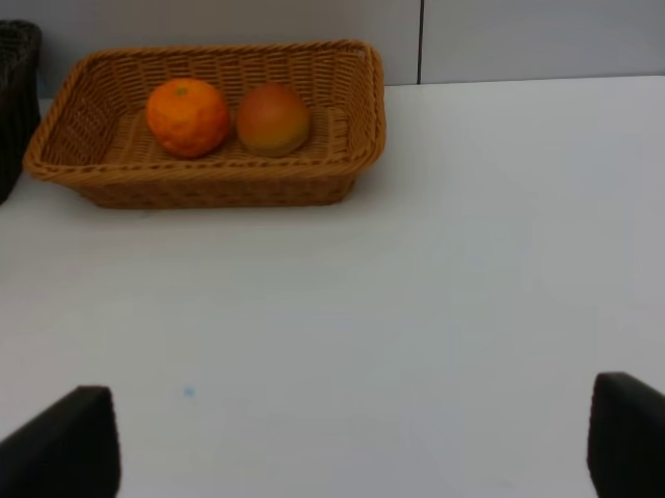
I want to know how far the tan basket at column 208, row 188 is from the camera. 53.0 centimeters
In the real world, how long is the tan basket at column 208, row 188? 30.0 centimeters
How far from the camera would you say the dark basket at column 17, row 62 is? 56.2 centimeters
